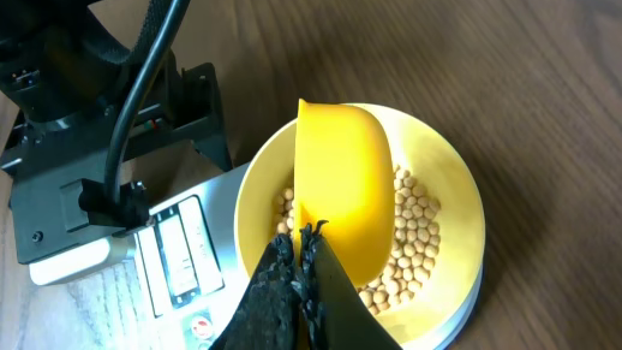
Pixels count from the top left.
| L/R offset from the fingertips to the scale located at (193, 279) (cm) | left 6.1 |
| hand lateral shift for the bowl located at (423, 152) (cm) | right 7.1 |
| lateral correction for the yellow scoop located at (342, 165) (cm) | right 1.7 |
| Vertical direction from the tool axis to the yellow scoop located at (342, 165) in wrist view | up |
| wrist frame vert delta from the tool axis to the scale located at (193, 279) (cm) | down 12.6 |
